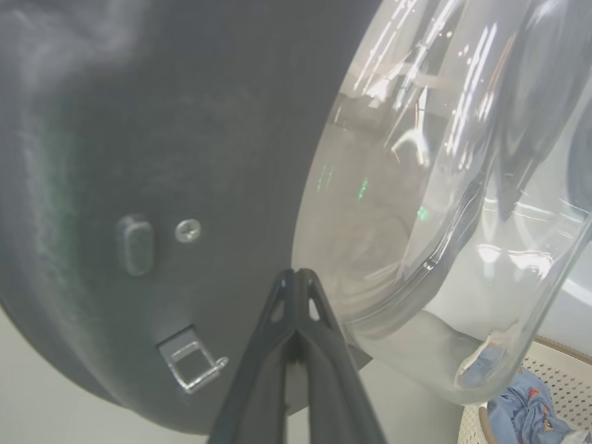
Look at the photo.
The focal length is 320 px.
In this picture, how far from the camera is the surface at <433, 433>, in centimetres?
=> Its depth is about 50.6 centimetres.
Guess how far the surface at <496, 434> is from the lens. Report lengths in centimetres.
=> It's about 43.7 centimetres away.
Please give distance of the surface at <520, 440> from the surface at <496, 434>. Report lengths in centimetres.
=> approx 6.2 centimetres
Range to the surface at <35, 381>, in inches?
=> 21.5 inches.
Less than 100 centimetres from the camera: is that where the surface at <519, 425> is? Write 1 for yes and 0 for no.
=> 1
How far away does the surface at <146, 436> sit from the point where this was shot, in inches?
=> 19.3 inches or so.
